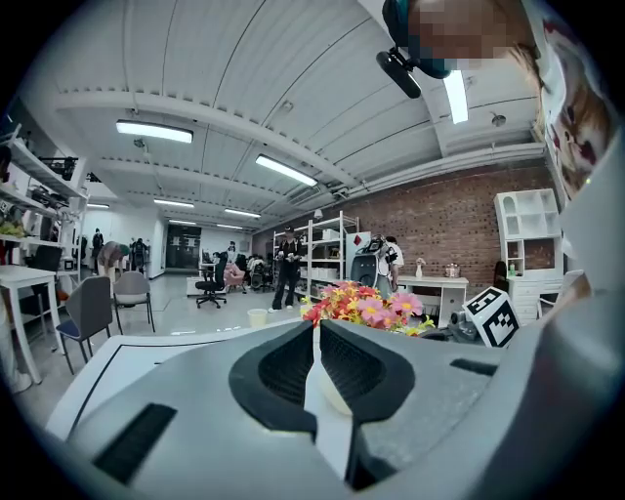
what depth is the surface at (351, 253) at 2.78 metres or so.
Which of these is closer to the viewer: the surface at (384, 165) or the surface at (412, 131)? Going with the surface at (412, 131).
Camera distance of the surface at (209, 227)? Somewhere near 5.01 metres.
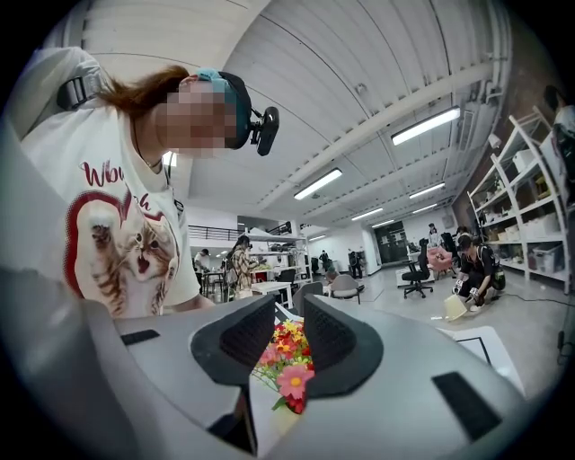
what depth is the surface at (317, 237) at 5.39 metres or so.
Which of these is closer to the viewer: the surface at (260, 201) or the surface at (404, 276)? Going with the surface at (404, 276).
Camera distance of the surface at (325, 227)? Somewhere near 5.19 metres.
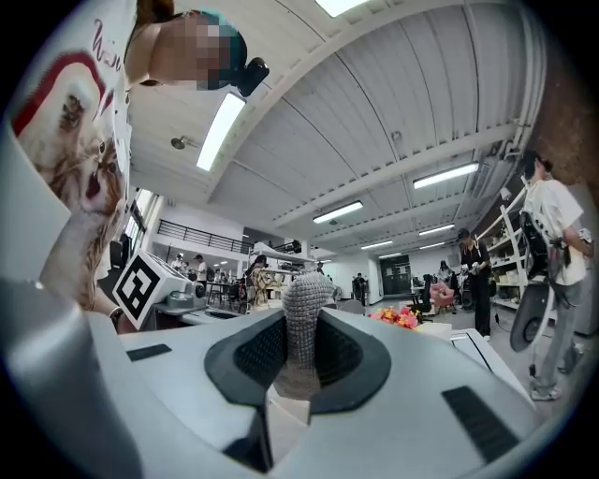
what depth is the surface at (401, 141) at 1.61 metres or so.
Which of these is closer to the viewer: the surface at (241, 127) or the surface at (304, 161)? Going with the surface at (241, 127).
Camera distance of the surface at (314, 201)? Somewhere near 3.14 metres.
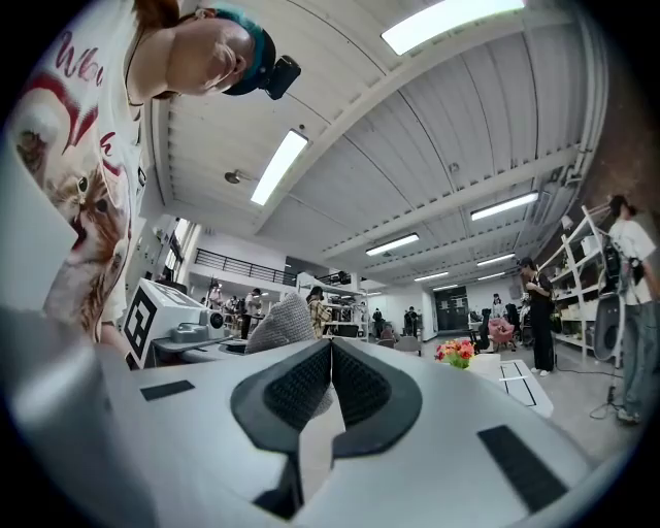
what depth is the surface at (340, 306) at 3.78 metres or so.
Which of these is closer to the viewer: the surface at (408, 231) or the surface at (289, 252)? Going with the surface at (408, 231).
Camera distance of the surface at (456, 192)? Somewhere near 2.00 metres.
